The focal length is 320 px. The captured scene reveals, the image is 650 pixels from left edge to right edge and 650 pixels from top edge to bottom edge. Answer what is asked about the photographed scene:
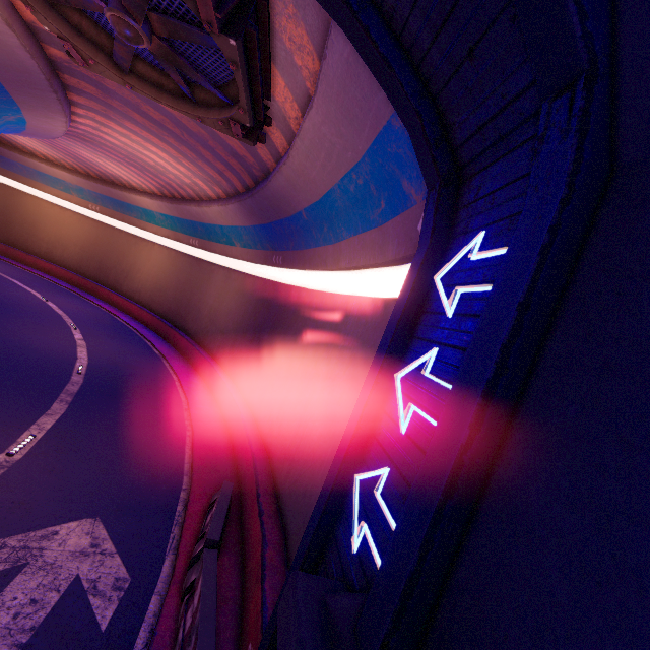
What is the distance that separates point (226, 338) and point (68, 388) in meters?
9.25

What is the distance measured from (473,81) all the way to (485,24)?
51cm

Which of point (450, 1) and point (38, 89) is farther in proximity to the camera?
point (38, 89)

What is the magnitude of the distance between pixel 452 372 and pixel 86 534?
9290mm

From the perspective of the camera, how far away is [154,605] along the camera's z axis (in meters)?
6.67

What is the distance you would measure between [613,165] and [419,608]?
3.53 m

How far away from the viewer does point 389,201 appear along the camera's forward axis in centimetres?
701

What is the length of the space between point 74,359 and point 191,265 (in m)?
13.9

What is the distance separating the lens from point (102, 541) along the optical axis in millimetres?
7602

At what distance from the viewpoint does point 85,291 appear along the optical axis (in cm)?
3472

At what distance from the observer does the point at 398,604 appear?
237cm

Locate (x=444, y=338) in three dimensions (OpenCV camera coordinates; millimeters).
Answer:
(1320, 152, 3596)

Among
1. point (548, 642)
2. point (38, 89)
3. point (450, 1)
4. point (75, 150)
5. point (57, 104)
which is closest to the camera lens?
point (548, 642)

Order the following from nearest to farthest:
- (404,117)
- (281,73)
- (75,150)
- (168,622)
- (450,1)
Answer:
1. (450,1)
2. (404,117)
3. (168,622)
4. (281,73)
5. (75,150)

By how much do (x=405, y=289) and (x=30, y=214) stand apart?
48955 mm

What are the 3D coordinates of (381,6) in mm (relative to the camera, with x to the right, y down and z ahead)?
(698, -3942, 4023)

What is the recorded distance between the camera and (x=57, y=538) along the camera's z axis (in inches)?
286

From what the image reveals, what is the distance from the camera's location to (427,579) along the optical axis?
238 centimetres

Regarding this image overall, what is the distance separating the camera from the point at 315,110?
23.7ft

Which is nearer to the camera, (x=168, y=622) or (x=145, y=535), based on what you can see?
(x=168, y=622)

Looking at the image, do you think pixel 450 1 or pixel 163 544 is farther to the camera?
pixel 163 544

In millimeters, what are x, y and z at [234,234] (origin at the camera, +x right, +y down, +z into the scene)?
(-6424, -6424, 22969)

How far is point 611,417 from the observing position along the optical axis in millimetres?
1757
